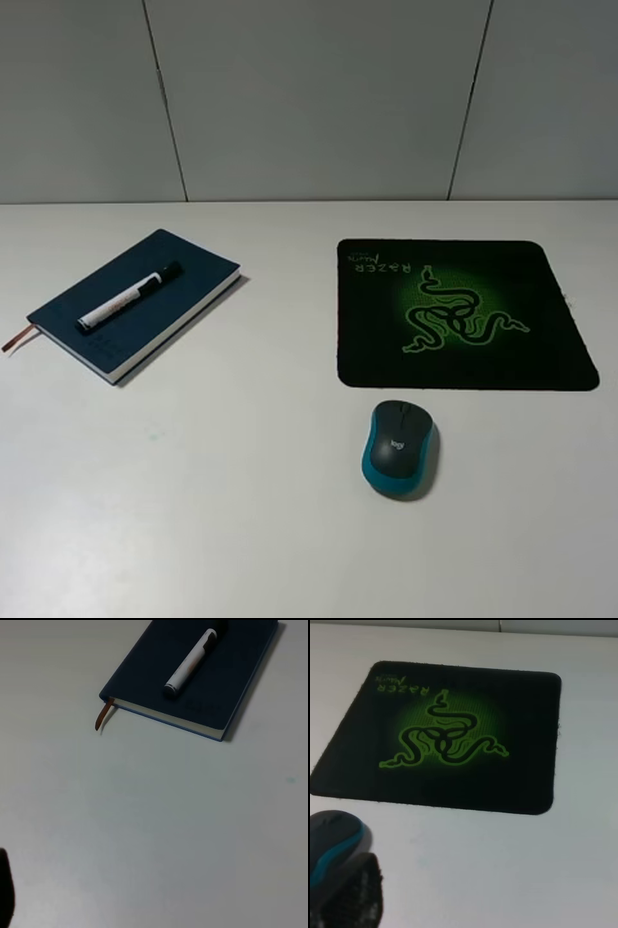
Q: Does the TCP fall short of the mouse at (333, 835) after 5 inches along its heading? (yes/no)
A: Yes
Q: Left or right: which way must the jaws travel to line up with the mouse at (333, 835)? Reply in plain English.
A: Should be left.
